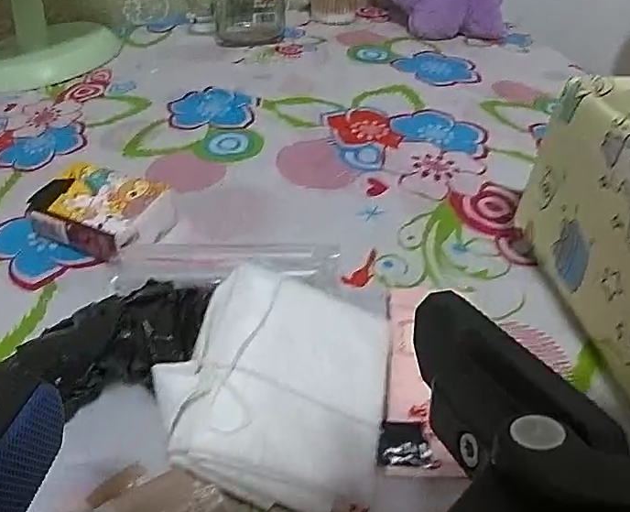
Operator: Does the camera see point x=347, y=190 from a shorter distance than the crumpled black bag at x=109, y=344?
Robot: No
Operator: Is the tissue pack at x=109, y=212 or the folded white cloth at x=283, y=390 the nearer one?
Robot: The folded white cloth
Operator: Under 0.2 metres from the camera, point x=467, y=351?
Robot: Yes
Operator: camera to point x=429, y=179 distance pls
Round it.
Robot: 35 centimetres
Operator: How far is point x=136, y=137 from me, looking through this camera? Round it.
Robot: 39 centimetres
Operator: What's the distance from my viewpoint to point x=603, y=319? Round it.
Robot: 22 centimetres
